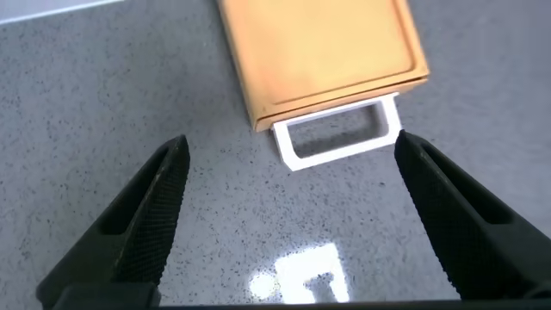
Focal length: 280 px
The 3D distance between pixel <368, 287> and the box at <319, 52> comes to 28.9 cm.
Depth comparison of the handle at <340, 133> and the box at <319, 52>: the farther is the handle.
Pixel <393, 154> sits 36.5 cm from the camera.
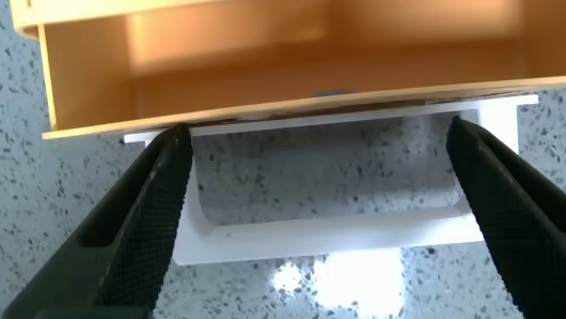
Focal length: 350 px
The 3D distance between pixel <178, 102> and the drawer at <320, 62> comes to 7.1 cm.
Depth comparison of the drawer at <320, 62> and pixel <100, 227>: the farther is the drawer at <320, 62>.
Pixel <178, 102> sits 16.8 cm from the camera.
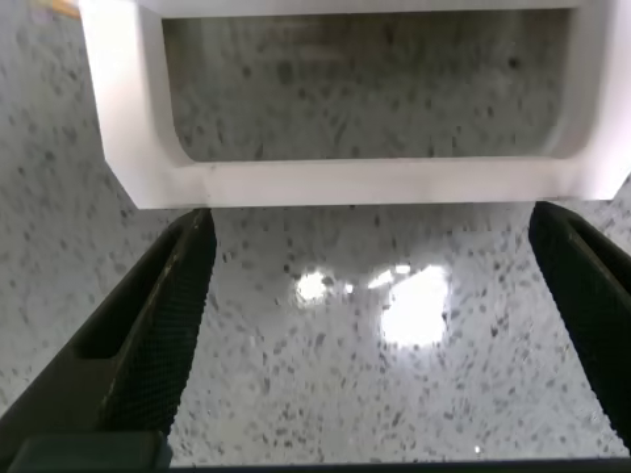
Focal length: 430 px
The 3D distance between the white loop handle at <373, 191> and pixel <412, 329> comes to 7.3 cm.
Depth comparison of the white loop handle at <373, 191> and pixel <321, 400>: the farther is pixel <321, 400>.
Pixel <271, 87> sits 14.8 cm from the camera.
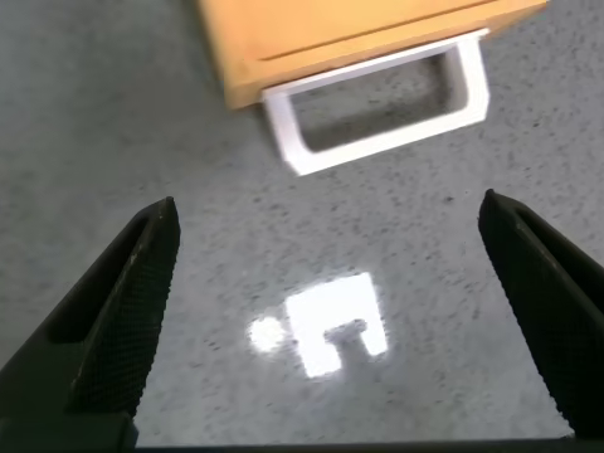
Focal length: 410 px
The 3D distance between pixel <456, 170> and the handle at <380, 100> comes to 8.2 cm.
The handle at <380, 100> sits 30.3 cm from the camera.
